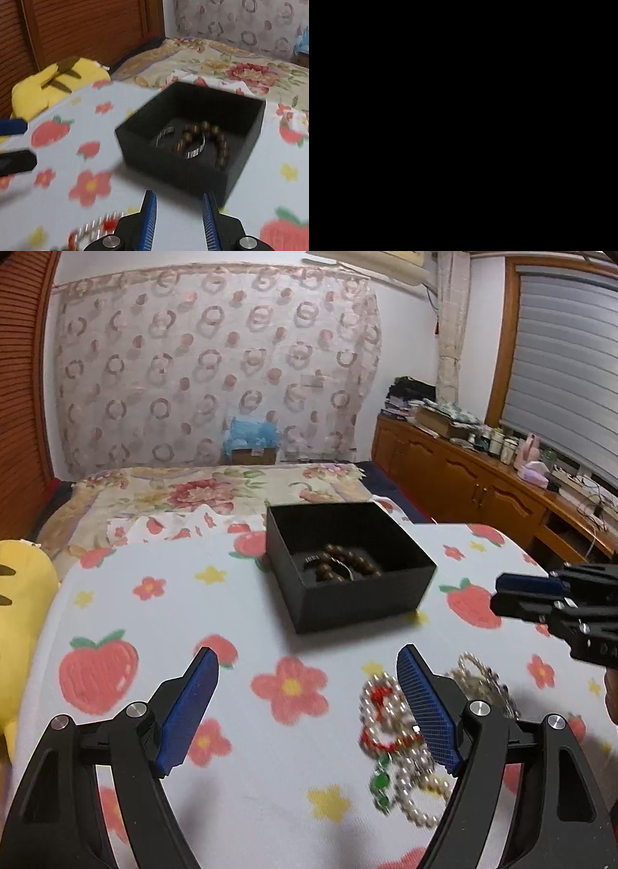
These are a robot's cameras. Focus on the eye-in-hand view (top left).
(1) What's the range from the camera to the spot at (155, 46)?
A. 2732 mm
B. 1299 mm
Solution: B. 1299 mm
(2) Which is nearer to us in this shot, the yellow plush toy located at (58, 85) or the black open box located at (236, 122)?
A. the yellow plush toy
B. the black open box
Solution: B. the black open box
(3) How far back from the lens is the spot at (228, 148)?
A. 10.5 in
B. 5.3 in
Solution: A. 10.5 in
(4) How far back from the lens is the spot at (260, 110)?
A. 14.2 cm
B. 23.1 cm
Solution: B. 23.1 cm
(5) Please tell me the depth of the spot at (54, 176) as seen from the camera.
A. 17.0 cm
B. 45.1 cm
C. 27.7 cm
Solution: C. 27.7 cm
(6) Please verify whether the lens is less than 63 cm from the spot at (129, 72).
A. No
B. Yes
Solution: A. No
